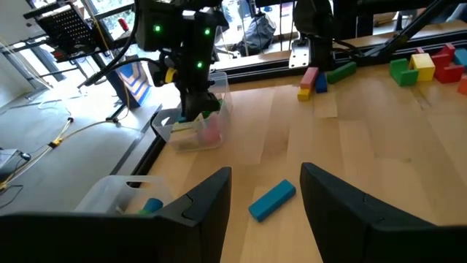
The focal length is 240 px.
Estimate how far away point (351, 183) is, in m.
0.352
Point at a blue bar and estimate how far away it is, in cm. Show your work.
Location: (271, 201)
Endpoints: (252, 216), (292, 184)
Apparent size = √((292 − 252)² + (216 − 184)²) = 51 px
Real size ≈ 7.6 cm
Distance from the camera = focal length × real size / apparent size = 240 × 7.6 / 51 = 35.8 cm
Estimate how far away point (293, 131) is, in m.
0.472
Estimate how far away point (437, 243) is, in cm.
4.0
